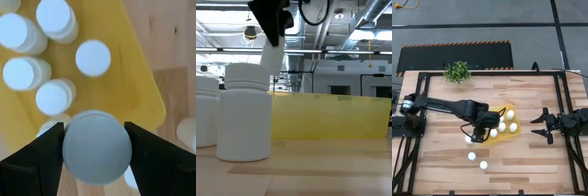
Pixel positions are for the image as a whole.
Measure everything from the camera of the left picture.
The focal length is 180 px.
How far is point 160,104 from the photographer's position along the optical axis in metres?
0.202

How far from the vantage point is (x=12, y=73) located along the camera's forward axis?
0.185m

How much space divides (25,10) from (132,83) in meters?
0.185

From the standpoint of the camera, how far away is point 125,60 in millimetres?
256

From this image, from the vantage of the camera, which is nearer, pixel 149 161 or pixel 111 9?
pixel 149 161

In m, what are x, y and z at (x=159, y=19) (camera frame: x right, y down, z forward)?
(0.083, -0.106, 0.249)

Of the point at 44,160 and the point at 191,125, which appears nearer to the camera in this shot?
the point at 44,160

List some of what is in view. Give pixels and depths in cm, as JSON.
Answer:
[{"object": "cap", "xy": [96, 143], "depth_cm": 8.8}]

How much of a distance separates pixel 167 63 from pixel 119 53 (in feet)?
0.225

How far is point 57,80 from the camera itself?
0.211 m

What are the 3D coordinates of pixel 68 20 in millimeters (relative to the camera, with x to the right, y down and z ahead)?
(-30, -79, 178)

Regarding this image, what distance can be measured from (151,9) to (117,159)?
0.226 meters

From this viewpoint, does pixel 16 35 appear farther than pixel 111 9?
No

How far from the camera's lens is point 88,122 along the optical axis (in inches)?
3.45

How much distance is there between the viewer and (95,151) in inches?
3.48

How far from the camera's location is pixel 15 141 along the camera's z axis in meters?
0.221

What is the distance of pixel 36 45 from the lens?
0.209 m
